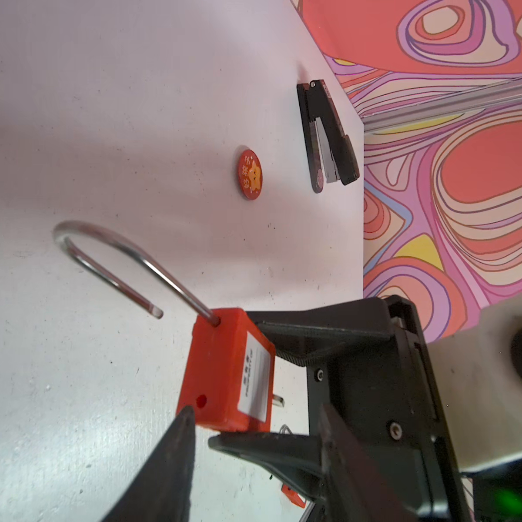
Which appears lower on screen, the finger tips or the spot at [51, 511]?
The spot at [51, 511]
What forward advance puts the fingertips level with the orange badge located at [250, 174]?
About 256 mm
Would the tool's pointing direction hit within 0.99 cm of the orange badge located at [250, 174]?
No
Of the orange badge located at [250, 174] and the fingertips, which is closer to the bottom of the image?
The fingertips
